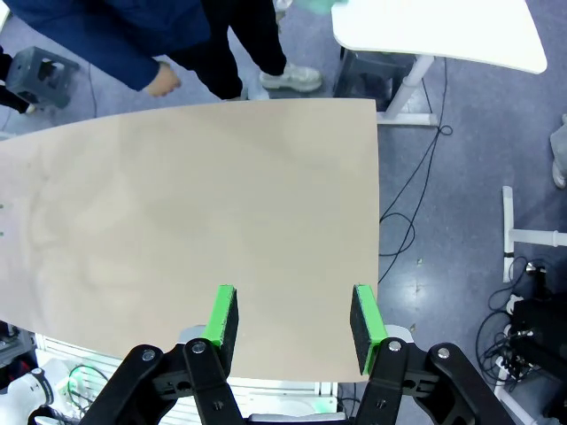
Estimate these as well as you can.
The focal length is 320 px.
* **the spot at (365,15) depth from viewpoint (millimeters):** 637
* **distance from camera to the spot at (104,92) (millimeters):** 1654
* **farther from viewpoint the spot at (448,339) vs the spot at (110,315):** spot at (448,339)
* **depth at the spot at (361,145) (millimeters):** 628
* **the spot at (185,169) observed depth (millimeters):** 664
